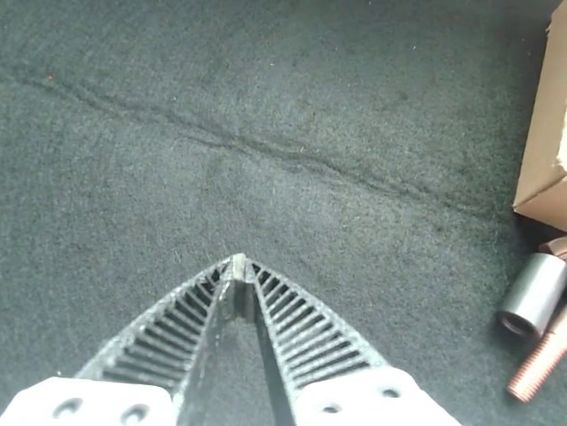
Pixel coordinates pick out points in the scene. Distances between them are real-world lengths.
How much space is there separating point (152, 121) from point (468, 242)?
0.176 meters

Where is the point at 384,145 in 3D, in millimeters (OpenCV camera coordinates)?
(60, -34, 224)

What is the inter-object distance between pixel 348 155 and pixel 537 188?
9.0 cm

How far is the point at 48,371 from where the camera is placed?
0.543 feet

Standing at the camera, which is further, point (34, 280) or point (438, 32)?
point (438, 32)

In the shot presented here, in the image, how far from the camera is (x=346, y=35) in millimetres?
261

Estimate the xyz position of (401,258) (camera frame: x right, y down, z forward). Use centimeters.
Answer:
(6.0, 2.5, 19.2)

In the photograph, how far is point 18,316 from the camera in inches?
6.88

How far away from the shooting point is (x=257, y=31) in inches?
10.16

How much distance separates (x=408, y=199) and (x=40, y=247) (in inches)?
7.12

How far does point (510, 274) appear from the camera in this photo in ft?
0.631

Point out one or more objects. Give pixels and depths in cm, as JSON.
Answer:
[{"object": "grey sleeve", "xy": [532, 295], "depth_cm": 17.0}]

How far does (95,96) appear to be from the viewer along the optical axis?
0.228 metres

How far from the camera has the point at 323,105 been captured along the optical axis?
235 mm

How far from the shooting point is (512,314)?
6.72 inches

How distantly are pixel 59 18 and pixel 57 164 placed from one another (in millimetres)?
107
